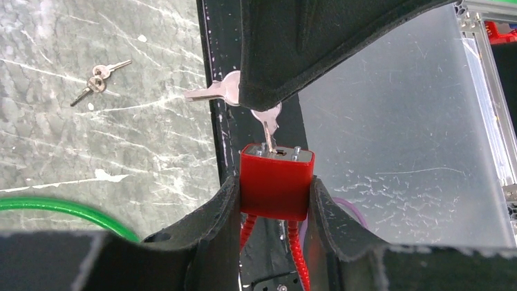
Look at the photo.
**Question:** Planning a pinch grasp: is the red lock narrower than the 7.8 centimeters finger gap? Write 1 for yes and 0 for no.
**Answer:** 1

**Question:** Depth to the silver key located at (222, 90), please. Answer in a sentence.
**Answer:** The scene depth at the silver key located at (222, 90) is 14.3 centimeters.

